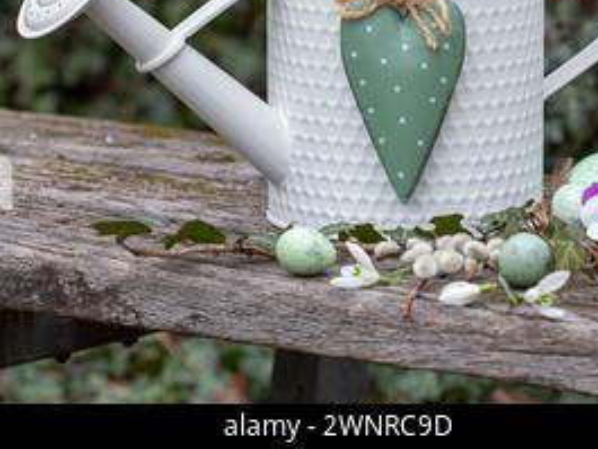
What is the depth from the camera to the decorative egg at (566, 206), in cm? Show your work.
Edge pixels: (567, 183), (567, 225)
True size across the view ~ 2.3 cm
Apparent size = 225 - 183 = 42 px
Focal length ~ 3470 px
Depth = focal length * true size / apparent size = 3470 * 2.3 / 42 = 190.0 cm
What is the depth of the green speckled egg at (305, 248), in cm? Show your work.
Edge pixels: (274, 251), (336, 251)
True size across the view ~ 3.3 cm
Apparent size = 336 - 274 = 62 px
Depth = focal length * true size / apparent size = 3470 * 3.3 / 62 = 184.7 cm
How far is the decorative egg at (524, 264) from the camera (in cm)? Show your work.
Edge pixels: (524, 231), (524, 289)
True size across the view ~ 3.0 cm
Apparent size = 289 - 231 = 58 px
Depth = focal length * true size / apparent size = 3470 * 3.0 / 58 = 179.5 cm
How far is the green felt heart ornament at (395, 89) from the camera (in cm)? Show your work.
Edge pixels: (392, 4), (403, 201)
True size across the view ~ 10.6 cm
Apparent size = sqrt((403 - 392)**2 + (201 - 4)**2) = 197 px
Depth = focal length * true size / apparent size = 3470 * 10.6 / 197 = 186.7 cm
